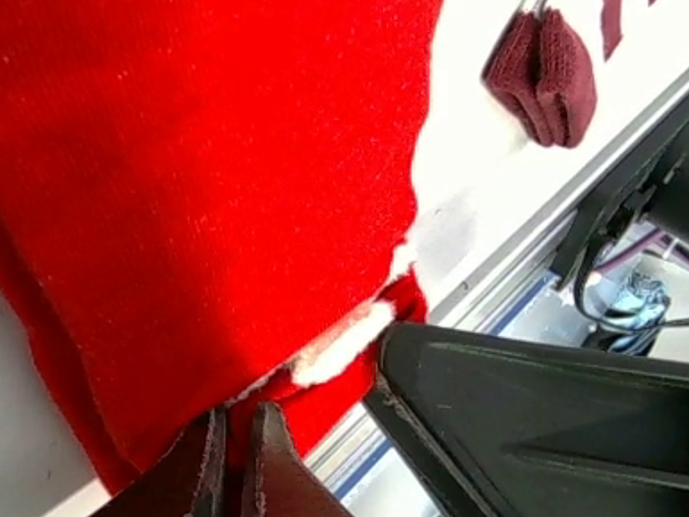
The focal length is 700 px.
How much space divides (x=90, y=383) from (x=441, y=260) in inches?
5.80

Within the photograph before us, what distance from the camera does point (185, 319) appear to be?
10.7cm

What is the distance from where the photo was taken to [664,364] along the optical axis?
0.487ft

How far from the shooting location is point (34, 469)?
0.11 metres

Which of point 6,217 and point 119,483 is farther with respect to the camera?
point 119,483

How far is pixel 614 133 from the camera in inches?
13.05

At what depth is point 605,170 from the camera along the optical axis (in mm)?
354

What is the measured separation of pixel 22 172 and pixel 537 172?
0.22m

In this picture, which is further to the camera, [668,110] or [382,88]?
[668,110]

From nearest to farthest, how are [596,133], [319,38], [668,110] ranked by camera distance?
[319,38] < [596,133] < [668,110]

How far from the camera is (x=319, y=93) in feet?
0.36

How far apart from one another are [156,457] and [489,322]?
9.63 inches

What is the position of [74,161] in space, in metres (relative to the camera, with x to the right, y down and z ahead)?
(-0.031, -0.011, 0.079)

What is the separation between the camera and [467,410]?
0.489 ft

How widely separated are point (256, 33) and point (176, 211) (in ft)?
0.08

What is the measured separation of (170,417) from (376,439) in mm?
182

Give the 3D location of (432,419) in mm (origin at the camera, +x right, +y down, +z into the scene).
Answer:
(18, 34, 148)

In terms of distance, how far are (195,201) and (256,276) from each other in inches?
0.90

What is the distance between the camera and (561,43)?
0.17m

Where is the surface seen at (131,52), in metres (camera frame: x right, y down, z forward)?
(-0.024, -0.023, 0.078)

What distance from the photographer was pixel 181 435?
4.79 inches

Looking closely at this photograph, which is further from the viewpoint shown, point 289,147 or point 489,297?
point 489,297

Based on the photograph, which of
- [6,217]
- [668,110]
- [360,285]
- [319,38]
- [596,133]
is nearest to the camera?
[6,217]
